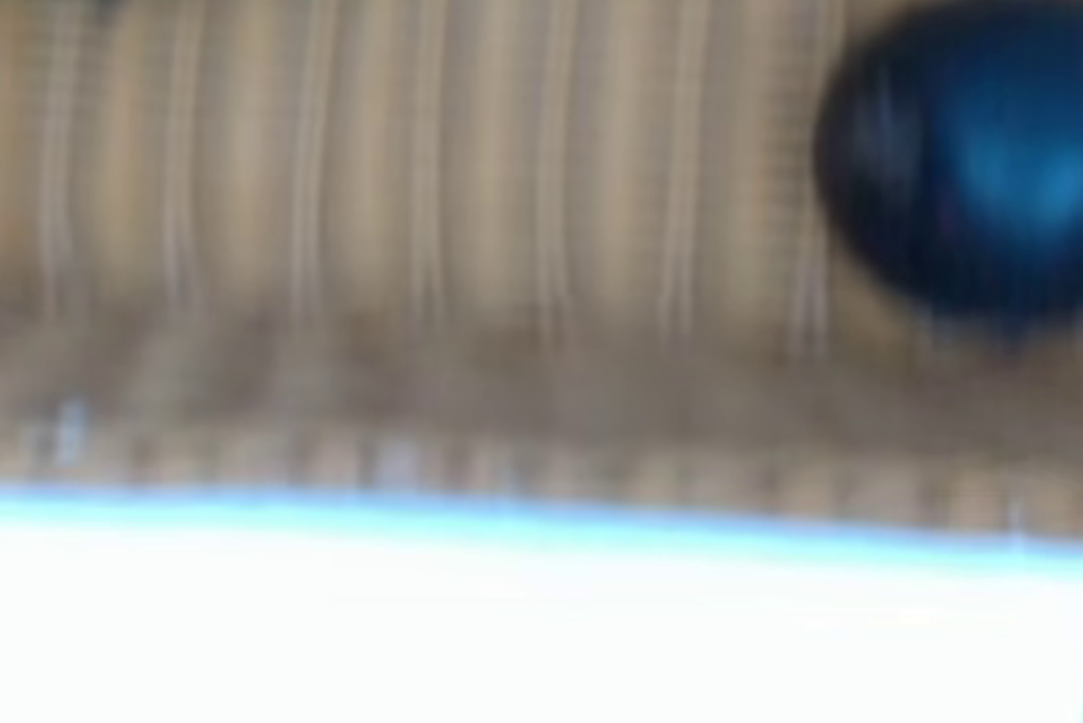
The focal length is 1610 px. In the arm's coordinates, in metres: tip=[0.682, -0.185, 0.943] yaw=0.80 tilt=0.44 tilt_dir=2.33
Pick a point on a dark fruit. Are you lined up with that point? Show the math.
Dark fruit: at (1011, 143)
Where the gripper would land: (426, 501)
Offset right in the picture ≈ 0.100 m
Offset up in the picture ≈ 0.058 m
Picture right, in the arm's axes = (cos(yaw), sin(yaw)) = (cos(0.80), sin(0.80)) = (0.697, 0.717)
Picture up, in the arm's axes = (-sin(yaw), cos(yaw)) = (-0.717, 0.697)
Move = offset right × picture right + offset up × picture up = 0.100 × (0.697, 0.717) + 0.058 × (-0.717, 0.697) = (0.028, 0.112) m
Target = tip + move = (0.682, -0.185) + (0.028, 0.112) = (0.710, -0.073) m
Length of the move = √(0.028² + 0.112²) = 0.115 m
Lined up (within 0.02 m)? 0.115 ≥ 0.02, so no
